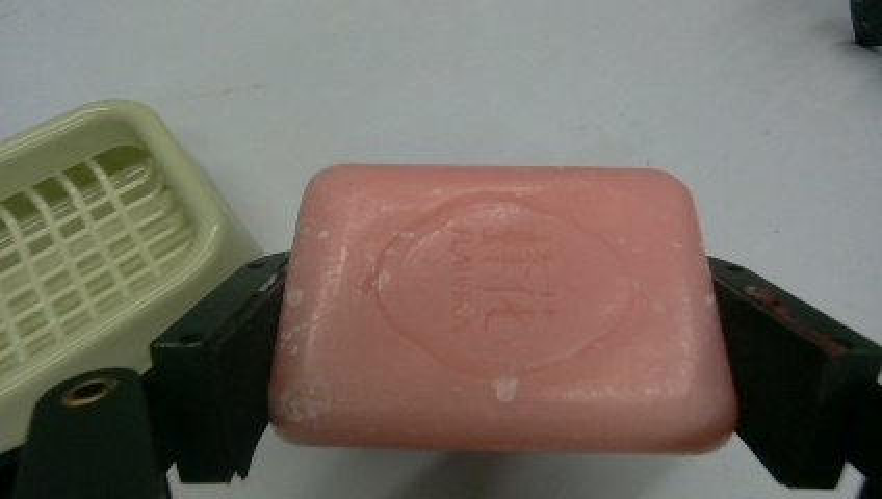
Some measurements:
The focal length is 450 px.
How long do you think the pink soap bar at [500, 327] is in mm?
Answer:
approximately 68mm
To grasp the pink soap bar at [500, 327], what opening width is needed in mm?
Answer:
approximately 44mm
Camera-to-pink soap bar at [500, 327] range in mm?
Answer:
approximately 67mm
